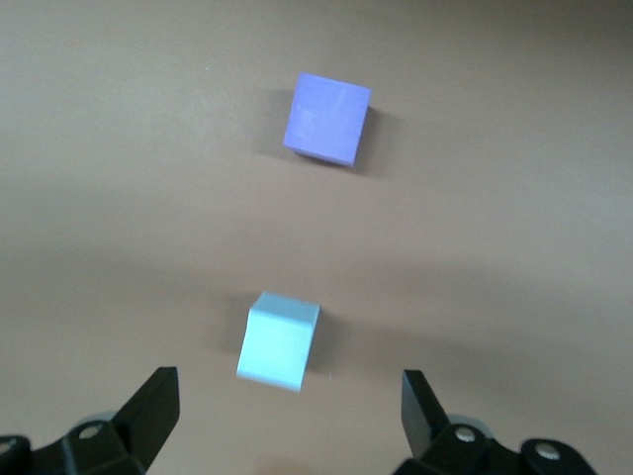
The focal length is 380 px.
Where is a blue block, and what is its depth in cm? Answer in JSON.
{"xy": [280, 339], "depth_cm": 32.4}
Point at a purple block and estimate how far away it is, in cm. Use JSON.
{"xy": [326, 119], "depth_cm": 31.6}
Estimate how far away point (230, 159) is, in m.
0.380
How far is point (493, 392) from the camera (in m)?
0.394
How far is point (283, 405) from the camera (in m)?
0.413
